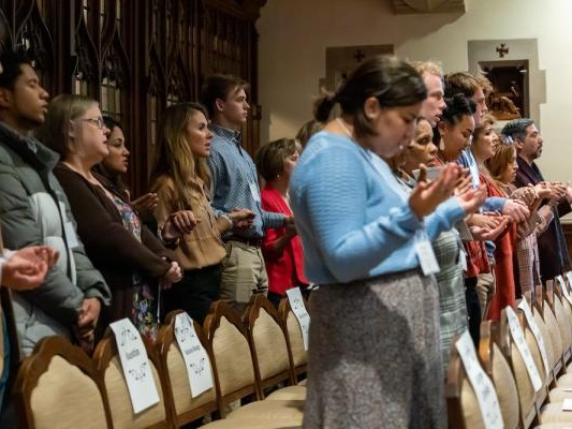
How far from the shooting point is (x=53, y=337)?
85.0 inches

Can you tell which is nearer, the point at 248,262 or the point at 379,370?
the point at 379,370

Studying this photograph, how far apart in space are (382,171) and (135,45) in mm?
4114

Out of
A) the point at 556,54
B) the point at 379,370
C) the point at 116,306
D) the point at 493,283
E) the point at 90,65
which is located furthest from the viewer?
the point at 556,54

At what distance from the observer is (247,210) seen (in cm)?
403

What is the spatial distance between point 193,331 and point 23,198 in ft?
2.28

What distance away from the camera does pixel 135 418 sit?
2.48 metres

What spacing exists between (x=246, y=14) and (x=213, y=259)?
4.29 meters

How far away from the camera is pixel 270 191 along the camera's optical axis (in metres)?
4.84

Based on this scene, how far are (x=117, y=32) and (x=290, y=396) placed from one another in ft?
9.65

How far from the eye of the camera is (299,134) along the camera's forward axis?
4.91m

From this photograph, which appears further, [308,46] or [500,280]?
[308,46]

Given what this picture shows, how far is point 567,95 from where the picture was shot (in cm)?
816

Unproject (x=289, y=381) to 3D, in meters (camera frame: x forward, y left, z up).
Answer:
(3.81, -0.01, -0.65)

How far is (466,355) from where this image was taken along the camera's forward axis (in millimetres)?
1994

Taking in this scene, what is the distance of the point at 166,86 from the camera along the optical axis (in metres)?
6.15

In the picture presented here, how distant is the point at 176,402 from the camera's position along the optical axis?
276 cm

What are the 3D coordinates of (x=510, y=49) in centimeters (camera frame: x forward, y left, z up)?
(821, -188, 138)

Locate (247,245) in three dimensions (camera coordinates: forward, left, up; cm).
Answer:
(424, 17, -13)

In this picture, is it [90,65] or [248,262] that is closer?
[248,262]

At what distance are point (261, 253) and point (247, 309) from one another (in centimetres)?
87

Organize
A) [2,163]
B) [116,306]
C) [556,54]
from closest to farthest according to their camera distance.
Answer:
[2,163]
[116,306]
[556,54]

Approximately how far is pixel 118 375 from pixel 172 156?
152 centimetres
